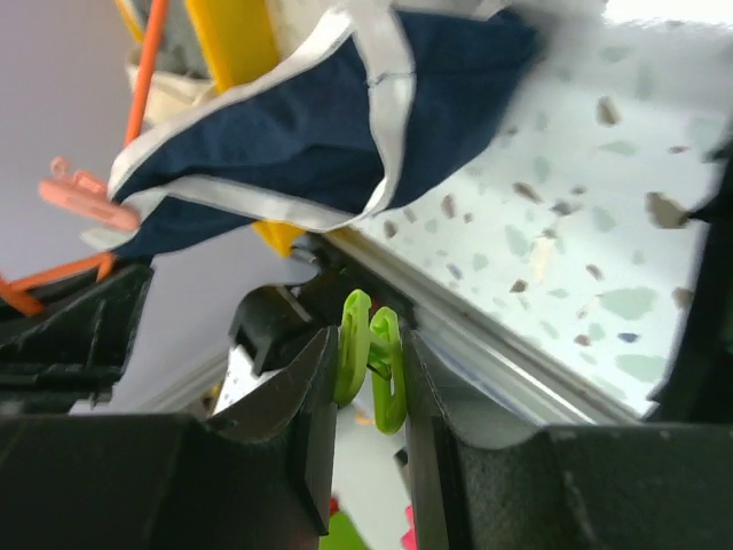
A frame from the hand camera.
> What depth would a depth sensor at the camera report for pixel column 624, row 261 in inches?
about 8.6 inches
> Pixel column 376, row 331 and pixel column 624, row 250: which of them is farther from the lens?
pixel column 624, row 250
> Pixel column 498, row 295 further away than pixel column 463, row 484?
yes
